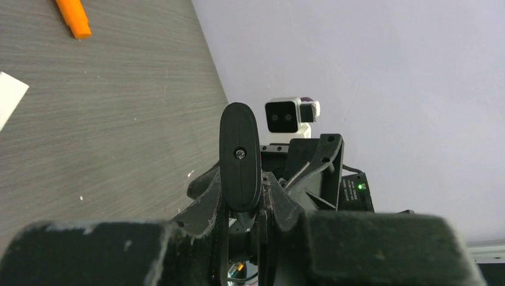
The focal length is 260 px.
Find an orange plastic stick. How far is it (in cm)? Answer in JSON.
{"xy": [74, 14], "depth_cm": 40.0}
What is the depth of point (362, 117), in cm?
71.8
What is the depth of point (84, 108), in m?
0.398
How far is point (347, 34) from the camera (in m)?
0.692
